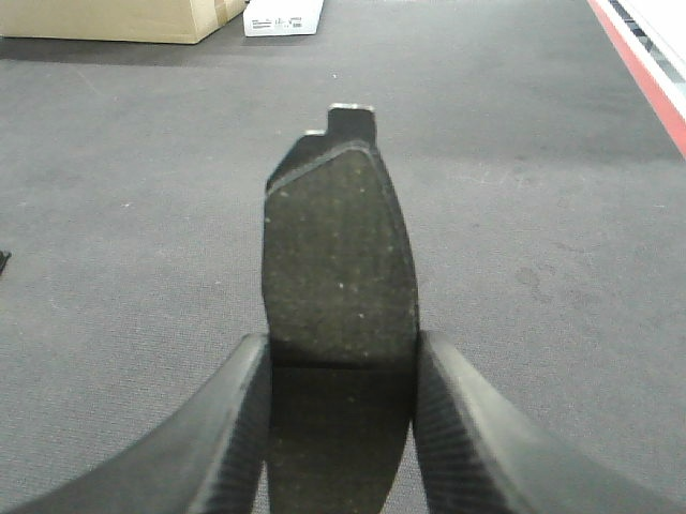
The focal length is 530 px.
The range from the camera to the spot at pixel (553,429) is 35cm.
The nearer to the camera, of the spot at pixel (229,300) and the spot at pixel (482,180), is the spot at pixel (229,300).
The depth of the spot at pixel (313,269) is 12cm.
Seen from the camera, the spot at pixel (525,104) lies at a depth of 75cm.
